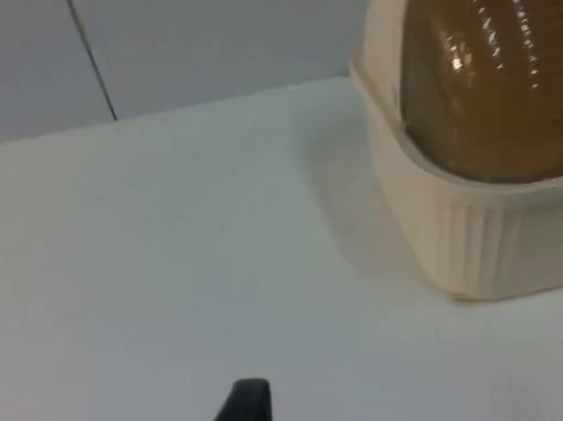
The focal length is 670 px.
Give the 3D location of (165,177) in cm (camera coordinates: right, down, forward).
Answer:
(-12.1, -3.4, 70.8)

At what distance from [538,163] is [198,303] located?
0.29m

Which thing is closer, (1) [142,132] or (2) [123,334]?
(2) [123,334]

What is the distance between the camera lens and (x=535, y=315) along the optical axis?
1.683ft

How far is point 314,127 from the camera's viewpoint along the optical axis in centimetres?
74.4

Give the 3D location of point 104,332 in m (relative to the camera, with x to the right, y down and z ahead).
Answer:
(-0.145, 0.100, 0.553)

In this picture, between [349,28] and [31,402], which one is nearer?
[31,402]

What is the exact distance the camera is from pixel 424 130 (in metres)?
0.50

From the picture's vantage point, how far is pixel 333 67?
81.3 centimetres

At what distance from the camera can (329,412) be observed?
470mm

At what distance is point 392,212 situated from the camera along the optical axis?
617mm

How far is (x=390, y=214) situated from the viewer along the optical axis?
0.62m

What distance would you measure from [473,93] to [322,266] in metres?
0.19

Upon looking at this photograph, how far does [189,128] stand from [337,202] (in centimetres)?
22.3

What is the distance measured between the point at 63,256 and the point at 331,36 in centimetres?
38.8

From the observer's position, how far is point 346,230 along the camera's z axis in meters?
0.61

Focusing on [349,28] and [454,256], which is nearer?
[454,256]

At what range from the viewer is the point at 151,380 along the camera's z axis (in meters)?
0.51

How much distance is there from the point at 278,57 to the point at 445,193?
0.39 m

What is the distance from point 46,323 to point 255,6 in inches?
15.80

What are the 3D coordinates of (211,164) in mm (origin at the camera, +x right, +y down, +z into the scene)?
(-74, -48, 714)
